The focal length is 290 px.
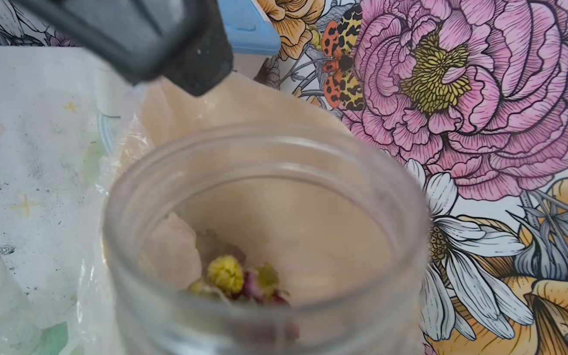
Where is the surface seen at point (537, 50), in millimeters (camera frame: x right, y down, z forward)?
(275, -129, 339)

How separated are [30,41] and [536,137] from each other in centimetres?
80.0

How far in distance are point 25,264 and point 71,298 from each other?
68 millimetres

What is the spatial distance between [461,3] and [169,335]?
0.46m

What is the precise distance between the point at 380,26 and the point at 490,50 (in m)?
0.15

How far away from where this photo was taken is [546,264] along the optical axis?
375 millimetres

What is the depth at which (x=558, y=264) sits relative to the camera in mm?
367

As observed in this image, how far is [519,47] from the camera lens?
0.35m

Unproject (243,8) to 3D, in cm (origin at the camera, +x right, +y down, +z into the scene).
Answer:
(-7.8, -29.6, 54.3)

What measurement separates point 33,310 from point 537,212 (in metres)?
0.60

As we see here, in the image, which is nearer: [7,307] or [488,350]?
[7,307]

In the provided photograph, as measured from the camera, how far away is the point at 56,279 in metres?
0.34

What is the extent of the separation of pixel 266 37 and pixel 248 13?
67 mm

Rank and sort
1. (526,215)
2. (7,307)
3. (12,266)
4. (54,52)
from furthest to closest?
(54,52), (526,215), (12,266), (7,307)

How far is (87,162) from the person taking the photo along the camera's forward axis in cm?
42.7

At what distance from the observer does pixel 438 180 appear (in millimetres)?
445

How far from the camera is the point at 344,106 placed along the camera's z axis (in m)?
0.53

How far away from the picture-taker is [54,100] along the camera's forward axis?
459 millimetres

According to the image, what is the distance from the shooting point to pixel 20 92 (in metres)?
0.44

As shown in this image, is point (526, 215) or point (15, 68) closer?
point (526, 215)

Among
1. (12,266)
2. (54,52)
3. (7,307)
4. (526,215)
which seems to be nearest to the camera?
(7,307)

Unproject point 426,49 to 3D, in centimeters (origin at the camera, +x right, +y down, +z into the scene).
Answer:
(19.4, -16.4, 41.7)
